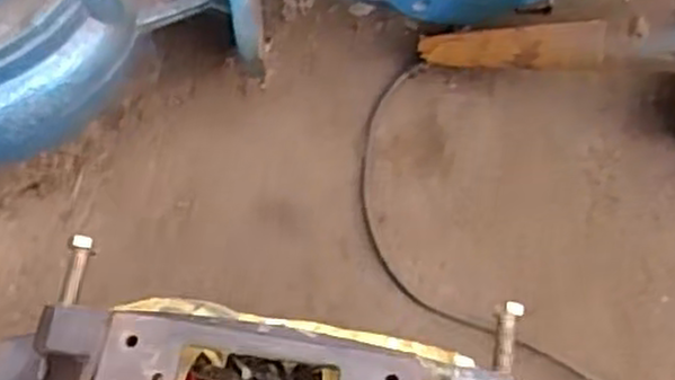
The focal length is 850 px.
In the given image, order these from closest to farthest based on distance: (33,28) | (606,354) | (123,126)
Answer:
(33,28)
(606,354)
(123,126)

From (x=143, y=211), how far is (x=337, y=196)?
0.203 metres

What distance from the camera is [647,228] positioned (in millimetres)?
864

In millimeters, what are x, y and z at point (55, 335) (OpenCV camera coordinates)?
(-162, 83, 483)

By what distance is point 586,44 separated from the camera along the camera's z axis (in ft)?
2.724

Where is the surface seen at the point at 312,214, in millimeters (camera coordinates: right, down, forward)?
(-26, 26, 883)

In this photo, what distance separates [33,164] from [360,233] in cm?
35.3

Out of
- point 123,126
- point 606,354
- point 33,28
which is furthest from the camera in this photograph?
point 123,126

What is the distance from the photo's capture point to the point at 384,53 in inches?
37.36

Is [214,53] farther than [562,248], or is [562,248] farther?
[214,53]

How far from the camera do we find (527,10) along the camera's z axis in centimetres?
95.5

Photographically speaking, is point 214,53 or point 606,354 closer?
point 606,354

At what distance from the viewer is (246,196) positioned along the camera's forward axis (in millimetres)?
891

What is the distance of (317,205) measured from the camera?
888 mm

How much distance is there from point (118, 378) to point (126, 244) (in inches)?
18.50

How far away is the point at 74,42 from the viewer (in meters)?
0.734

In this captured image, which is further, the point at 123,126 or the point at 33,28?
the point at 123,126

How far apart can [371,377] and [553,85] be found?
0.563 meters

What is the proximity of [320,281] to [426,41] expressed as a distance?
271mm

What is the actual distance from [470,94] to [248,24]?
276mm

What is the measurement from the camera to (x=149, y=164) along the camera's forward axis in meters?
0.901

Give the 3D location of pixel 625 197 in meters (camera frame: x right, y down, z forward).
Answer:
(0.294, 0.008, 0.876)

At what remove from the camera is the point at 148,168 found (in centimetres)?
89.8
